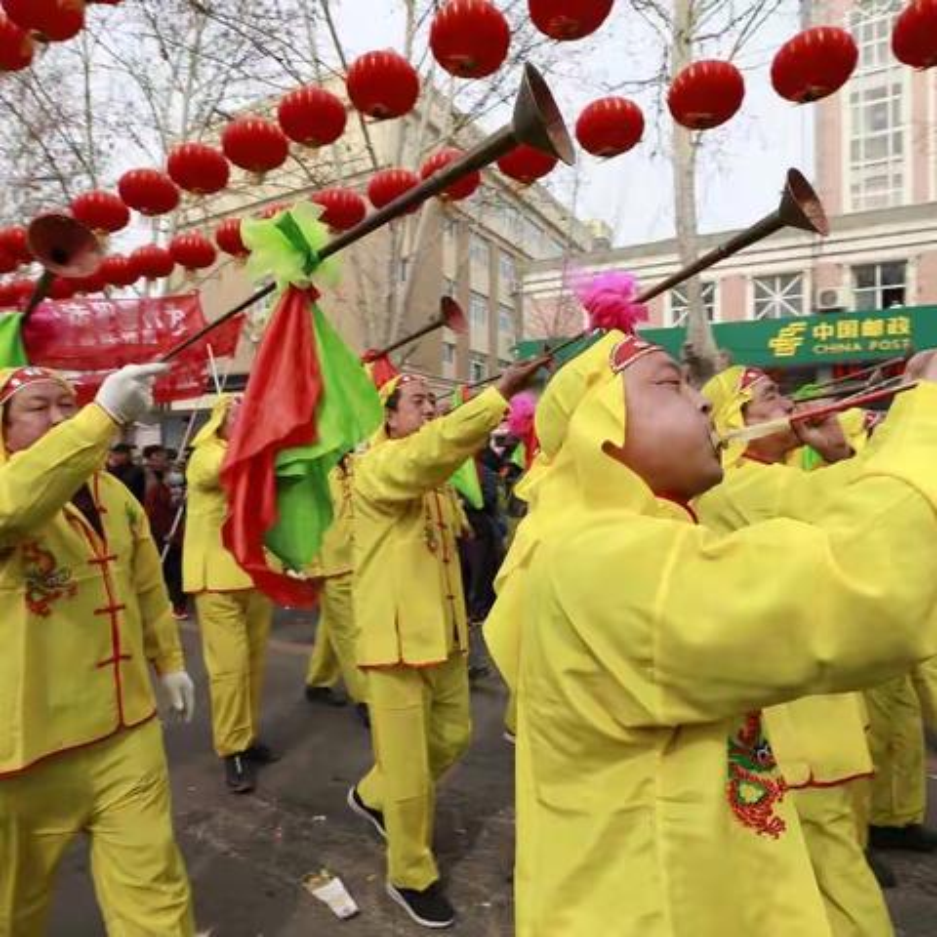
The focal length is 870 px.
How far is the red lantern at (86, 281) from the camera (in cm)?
665.6
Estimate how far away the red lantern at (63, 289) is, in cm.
689.6
